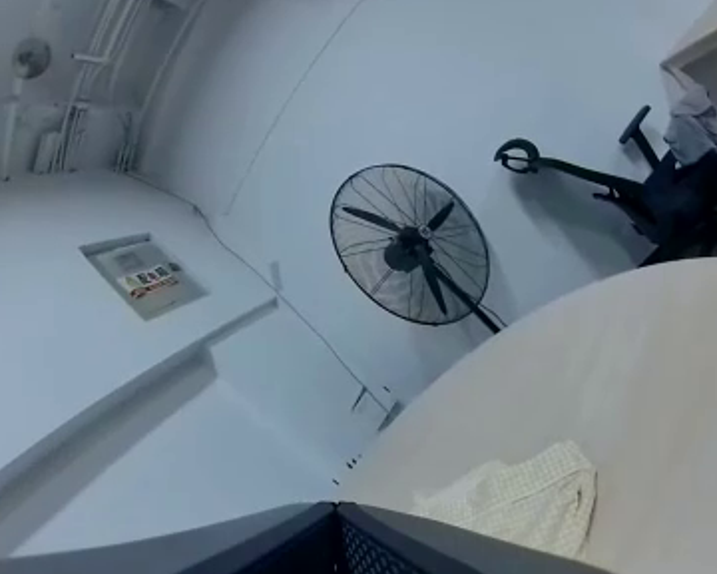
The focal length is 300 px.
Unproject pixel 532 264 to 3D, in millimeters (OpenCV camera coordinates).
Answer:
(908, -149, 1495)

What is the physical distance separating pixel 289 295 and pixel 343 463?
3.505 ft

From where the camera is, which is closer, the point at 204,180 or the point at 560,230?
the point at 560,230

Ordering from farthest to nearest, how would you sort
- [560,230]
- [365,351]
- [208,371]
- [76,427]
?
[365,351] > [560,230] > [208,371] > [76,427]

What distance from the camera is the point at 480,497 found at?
0.293 meters

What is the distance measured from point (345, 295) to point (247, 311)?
57.4 centimetres

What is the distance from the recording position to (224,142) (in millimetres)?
1806

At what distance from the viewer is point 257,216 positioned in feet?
6.064

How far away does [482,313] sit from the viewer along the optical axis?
4.408ft

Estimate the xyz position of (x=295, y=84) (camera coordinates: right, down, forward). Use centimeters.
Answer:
(-33.9, -117.8, 162.9)

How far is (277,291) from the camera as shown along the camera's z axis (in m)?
1.914

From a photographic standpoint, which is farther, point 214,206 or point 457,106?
point 214,206

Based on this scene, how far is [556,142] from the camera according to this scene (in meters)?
1.347

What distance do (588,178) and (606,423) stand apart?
1121mm

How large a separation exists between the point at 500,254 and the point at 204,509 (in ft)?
5.763

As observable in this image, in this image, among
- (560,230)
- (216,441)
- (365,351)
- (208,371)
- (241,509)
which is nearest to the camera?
(241,509)

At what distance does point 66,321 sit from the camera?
844 mm

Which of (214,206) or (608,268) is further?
(214,206)

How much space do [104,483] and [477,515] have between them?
1085 mm

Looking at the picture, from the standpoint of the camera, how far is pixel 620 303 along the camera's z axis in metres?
0.373

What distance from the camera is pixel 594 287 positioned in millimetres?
463

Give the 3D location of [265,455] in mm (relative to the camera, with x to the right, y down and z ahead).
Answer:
(-392, 695, 1091)

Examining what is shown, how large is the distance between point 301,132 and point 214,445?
166.4 centimetres
